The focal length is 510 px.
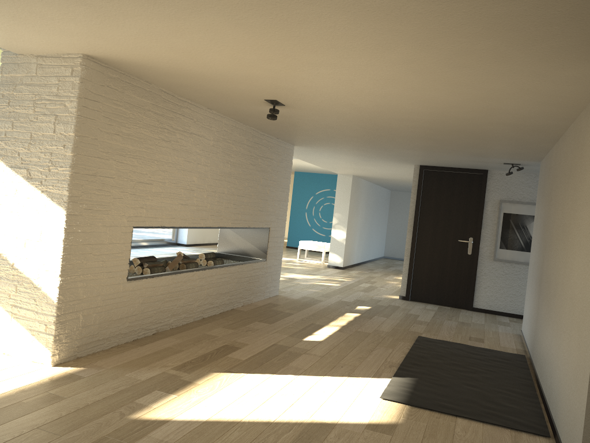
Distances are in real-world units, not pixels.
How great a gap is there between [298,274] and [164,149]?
5.24 meters

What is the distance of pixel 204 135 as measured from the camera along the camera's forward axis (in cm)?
459

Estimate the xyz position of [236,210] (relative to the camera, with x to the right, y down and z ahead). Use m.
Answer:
(-0.61, -0.05, 5.31)

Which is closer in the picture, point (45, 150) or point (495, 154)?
point (45, 150)

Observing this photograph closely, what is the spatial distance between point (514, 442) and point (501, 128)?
93.5 inches

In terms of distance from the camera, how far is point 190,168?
441 centimetres

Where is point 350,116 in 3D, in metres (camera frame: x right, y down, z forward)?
(0.46, -0.82, 4.26)

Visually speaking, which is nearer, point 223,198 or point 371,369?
point 371,369

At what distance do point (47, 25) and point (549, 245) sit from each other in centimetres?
385

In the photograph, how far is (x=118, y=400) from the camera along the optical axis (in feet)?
9.16

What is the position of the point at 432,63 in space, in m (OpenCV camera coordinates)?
(0.70, -0.77, 2.61)

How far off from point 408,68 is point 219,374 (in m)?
2.24

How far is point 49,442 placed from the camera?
88.8 inches

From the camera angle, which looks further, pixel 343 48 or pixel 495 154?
pixel 495 154

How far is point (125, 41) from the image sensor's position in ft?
9.22

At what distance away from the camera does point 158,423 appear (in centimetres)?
256

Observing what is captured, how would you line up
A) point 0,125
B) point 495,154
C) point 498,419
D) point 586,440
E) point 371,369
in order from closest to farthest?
point 586,440
point 498,419
point 0,125
point 371,369
point 495,154

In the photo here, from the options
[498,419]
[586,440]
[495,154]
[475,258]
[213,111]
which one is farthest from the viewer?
[475,258]

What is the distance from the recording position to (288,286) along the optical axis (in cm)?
749

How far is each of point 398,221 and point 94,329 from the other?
39.1 feet

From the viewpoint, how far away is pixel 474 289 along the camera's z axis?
7.01 m

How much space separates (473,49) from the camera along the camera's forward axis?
7.67 ft

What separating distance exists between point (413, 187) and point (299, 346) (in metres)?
3.81
